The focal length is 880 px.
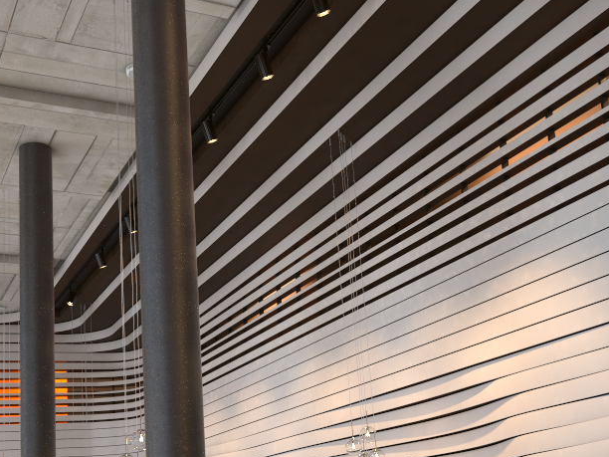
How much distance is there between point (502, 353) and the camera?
25.7 feet

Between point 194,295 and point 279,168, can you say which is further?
point 279,168

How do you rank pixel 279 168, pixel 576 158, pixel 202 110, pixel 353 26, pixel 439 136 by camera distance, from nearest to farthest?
pixel 576 158, pixel 353 26, pixel 439 136, pixel 202 110, pixel 279 168

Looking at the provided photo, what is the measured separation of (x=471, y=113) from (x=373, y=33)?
48.1 inches

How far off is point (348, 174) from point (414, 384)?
102 inches

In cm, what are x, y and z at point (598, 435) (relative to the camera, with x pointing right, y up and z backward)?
(222, -156, -661)

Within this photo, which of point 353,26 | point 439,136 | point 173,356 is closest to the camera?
point 173,356

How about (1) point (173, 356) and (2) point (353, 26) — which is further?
(2) point (353, 26)

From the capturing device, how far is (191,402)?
5.32m

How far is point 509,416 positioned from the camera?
25.4 ft

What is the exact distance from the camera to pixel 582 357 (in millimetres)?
7007

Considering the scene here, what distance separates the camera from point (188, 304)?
5544mm

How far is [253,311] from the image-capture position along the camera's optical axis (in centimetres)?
1285

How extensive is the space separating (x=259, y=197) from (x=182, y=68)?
516 centimetres

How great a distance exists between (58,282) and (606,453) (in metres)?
10.8

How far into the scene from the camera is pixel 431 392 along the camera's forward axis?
8765 millimetres

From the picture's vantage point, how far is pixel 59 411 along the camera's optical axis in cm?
1706

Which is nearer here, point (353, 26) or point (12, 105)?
point (353, 26)

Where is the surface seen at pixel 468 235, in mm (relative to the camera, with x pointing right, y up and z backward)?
(1564, -79, -8625)

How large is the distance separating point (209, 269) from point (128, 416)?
5.14 meters

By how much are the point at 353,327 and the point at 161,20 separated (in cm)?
494

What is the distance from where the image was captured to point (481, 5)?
25.2 ft

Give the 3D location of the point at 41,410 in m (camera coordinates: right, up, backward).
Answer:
(-2.83, -1.93, -9.14)
